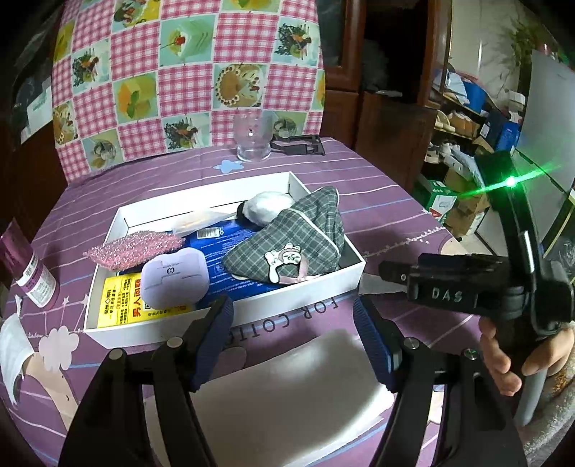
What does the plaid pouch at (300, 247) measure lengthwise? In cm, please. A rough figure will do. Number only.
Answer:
11
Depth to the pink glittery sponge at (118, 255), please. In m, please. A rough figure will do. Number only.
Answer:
0.15
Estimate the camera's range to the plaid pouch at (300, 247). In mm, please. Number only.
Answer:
190
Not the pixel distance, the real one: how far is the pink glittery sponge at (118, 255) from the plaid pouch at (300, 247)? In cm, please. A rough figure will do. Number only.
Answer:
17
